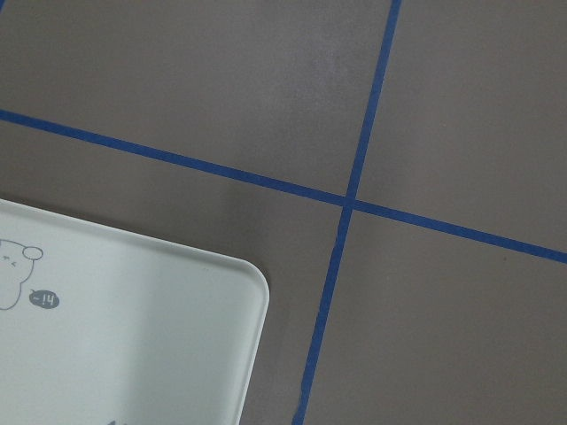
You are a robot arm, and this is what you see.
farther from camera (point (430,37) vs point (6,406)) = point (430,37)
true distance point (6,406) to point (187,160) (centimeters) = 27.8
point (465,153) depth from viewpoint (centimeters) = 41.8
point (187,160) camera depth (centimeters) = 40.6
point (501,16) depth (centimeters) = 43.8
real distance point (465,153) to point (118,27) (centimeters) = 38.0
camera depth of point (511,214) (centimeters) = 41.2
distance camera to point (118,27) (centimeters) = 42.0
